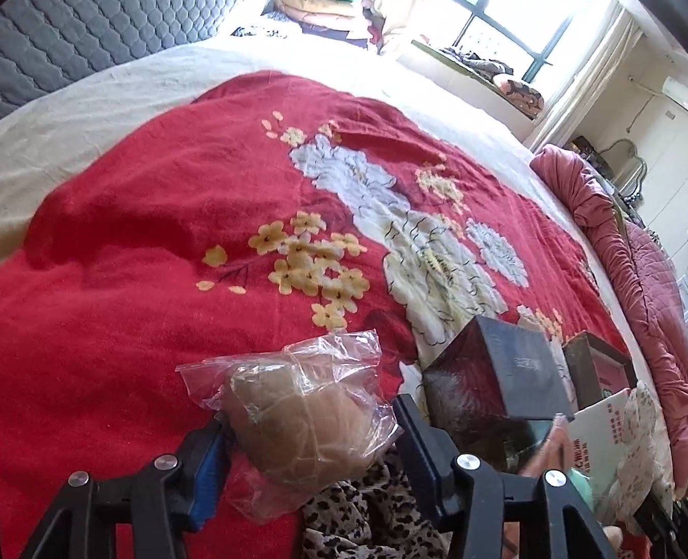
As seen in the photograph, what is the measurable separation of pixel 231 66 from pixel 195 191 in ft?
1.478

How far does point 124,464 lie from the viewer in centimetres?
9.6

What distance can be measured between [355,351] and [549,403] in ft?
0.444

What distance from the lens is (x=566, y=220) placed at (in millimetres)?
800

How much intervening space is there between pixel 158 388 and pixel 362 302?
14.5 cm

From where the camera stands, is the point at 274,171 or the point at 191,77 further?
the point at 191,77

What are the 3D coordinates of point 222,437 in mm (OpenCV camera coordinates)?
(-37, 48, 82)

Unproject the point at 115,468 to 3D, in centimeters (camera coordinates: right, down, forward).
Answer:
(-10.1, 8.1, 9.3)

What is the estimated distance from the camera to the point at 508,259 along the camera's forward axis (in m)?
0.383

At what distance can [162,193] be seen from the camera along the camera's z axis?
196mm

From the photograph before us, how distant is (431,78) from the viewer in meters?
2.301

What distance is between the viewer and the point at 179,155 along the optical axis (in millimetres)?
228

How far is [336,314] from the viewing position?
8.11 inches

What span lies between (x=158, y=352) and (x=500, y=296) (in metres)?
0.308

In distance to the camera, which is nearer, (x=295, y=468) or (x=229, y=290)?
(x=295, y=468)

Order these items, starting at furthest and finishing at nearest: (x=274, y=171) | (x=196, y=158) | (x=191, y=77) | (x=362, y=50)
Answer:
1. (x=362, y=50)
2. (x=191, y=77)
3. (x=274, y=171)
4. (x=196, y=158)

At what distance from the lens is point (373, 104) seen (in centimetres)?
49.0
